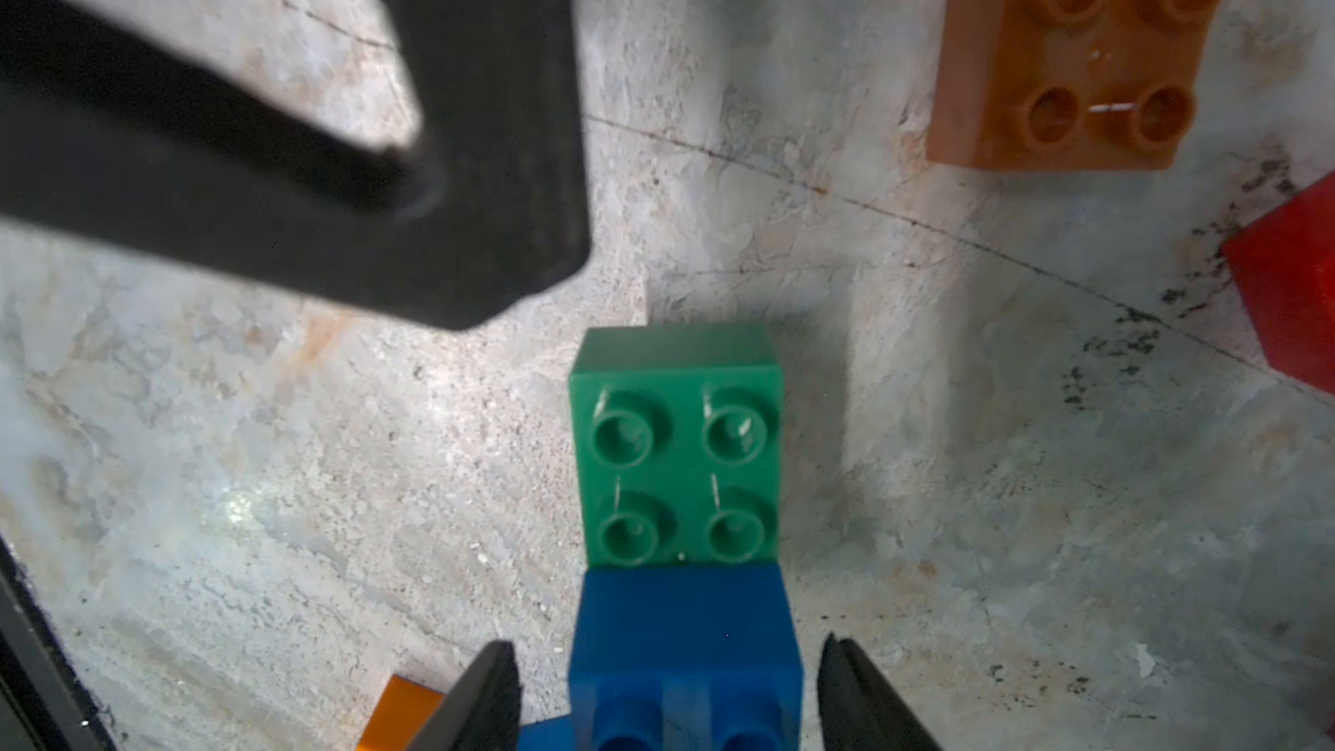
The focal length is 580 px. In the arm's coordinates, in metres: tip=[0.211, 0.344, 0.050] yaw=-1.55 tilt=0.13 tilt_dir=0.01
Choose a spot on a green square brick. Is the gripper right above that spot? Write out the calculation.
Green square brick: at (675, 450)
Going straight down, the gripper lands at: (655, 674)
Error right in the image: about 0.003 m
Error up in the image: about 0.037 m
Image right, in the arm's axes = (cos(yaw), sin(yaw)) = (cos(-1.55), sin(-1.55)) = (0.021, -1.000)
Image up, in the arm's axes = (-sin(yaw), cos(yaw)) = (1.000, 0.021)
Move = error right * image right + error up * image up = 0.003 * (0.021, -1.000) + 0.037 * (1.000, 0.021) = (0.037, -0.002) m
Goal = tip + move = (0.211, 0.344) + (0.037, -0.002) = (0.248, 0.342) m
Distance to move = sqrt(0.037^2 + (-0.002)^2) = 0.037 m
Lined up (within 0.02 m)? 0.037 >= 0.02, so no
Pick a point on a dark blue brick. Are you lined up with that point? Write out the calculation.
Dark blue brick: at (688, 692)
Going straight down, the gripper lands at: (655, 674)
Error right in the image: about 0.004 m
Error up in the image: about 0.013 m (as if seen from straight overhead; perspective puts the point's pixel below the landing spot)
Image right, in the arm's axes = (cos(yaw), sin(yaw)) = (cos(-1.55), sin(-1.55)) = (0.021, -1.000)
Image up, in the arm's axes = (-sin(yaw), cos(yaw)) = (1.000, 0.021)
Move = error right * image right + error up * image up = 0.004 * (0.021, -1.000) + 0.013 * (1.000, 0.021) = (0.013, -0.004) m
Goal = tip + move = (0.211, 0.344) + (0.013, -0.004) = (0.224, 0.340) m
Distance to move = sqrt(0.013^2 + (-0.004)^2) = 0.014 m
Lined up (within 0.02 m)? 0.014 < 0.02, so yes
